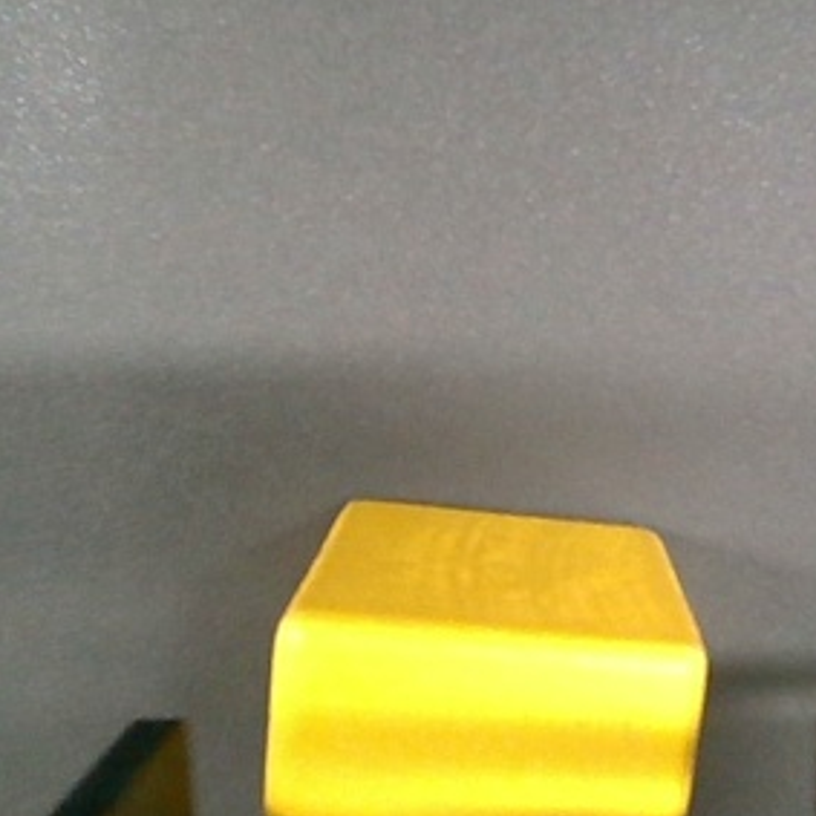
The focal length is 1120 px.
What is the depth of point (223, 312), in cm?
16.7
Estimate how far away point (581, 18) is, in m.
0.163
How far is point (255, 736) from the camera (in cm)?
17.6
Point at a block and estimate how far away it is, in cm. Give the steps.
Position in the image: (485, 673)
Edge pixels: (270, 752), (690, 778)
Size in the image = sqrt((690 - 270)**2 + (778 - 752)**2) = 421 px
True size ~ 4.8 cm
Distance from the camera = focal length * true size / size in the image = 1120 * 4.8 / 421 = 12.8 cm
